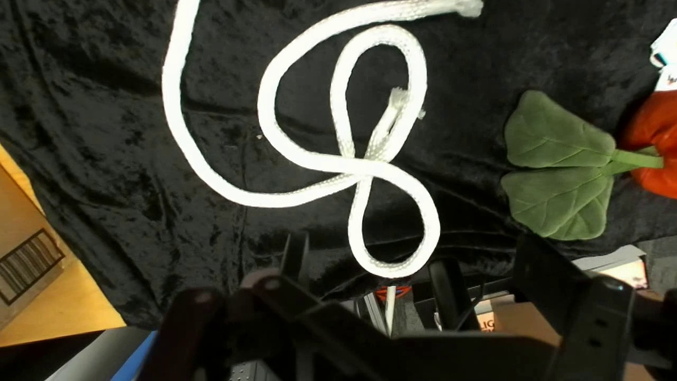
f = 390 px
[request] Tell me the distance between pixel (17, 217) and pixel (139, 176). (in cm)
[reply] approximately 12.4 cm
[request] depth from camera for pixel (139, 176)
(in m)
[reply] approximately 0.375 m
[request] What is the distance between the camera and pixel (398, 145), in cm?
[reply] approximately 32.9 cm
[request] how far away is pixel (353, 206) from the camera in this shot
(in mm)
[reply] approximately 371 mm
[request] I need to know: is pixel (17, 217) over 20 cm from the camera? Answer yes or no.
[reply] yes
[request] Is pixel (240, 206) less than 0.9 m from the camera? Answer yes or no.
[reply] yes
